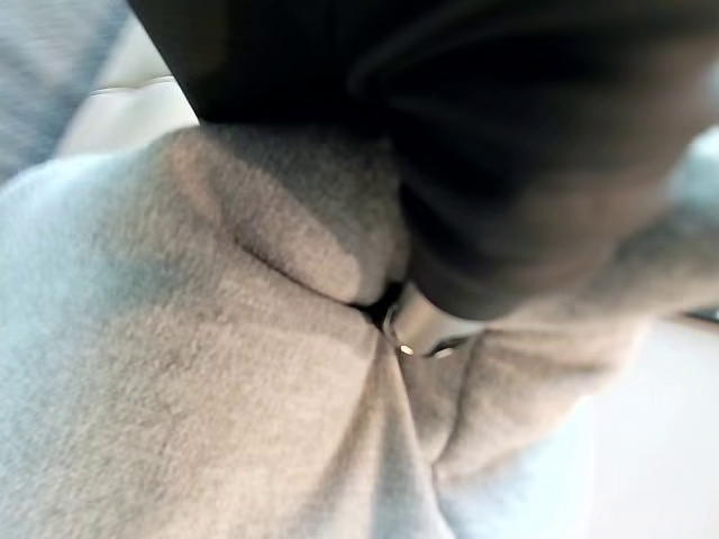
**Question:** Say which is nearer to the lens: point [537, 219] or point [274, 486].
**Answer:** point [537, 219]

